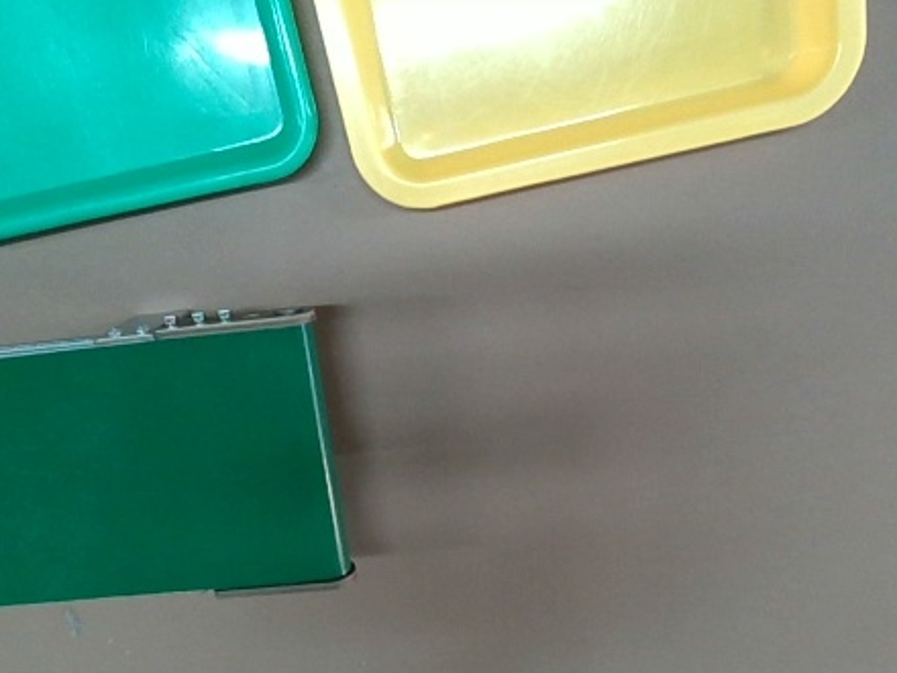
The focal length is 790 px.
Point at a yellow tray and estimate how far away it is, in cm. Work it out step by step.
Location: (498, 68)
Edge pixels: (335, 77), (851, 77)
Span in the image = 851 - 335 = 516 px
Real span: about 26.3 cm
Depth = focal length * real span / span in the image = 790 * 26.3 / 516 = 40.3 cm
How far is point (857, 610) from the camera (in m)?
0.54
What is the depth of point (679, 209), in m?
0.45
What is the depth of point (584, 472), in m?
0.51
